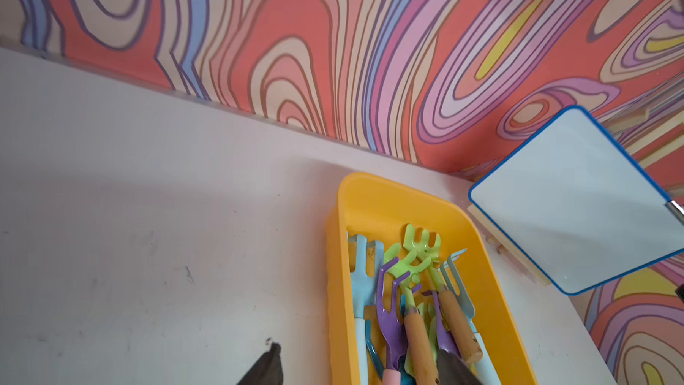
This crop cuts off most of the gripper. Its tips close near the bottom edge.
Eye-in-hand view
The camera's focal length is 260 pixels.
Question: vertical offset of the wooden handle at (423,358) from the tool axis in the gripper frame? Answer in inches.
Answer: Down 5.8 in.

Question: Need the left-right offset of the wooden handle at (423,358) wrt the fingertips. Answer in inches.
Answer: Right 2.7 in.

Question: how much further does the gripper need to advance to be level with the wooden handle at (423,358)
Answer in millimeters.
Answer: Around 112 mm.

